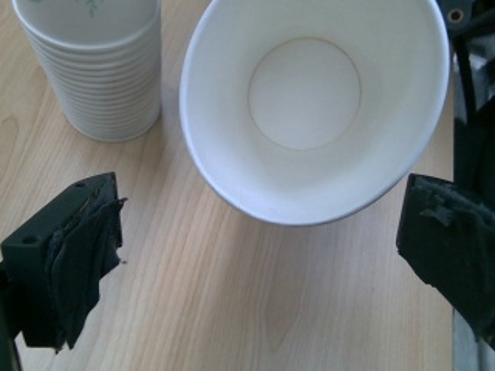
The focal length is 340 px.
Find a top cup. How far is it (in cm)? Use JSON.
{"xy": [90, 27], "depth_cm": 15.2}
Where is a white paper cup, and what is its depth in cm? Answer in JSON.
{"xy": [313, 84], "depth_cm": 14.0}
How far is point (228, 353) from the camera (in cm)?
20.9
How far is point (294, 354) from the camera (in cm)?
21.5
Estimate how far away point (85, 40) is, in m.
0.157
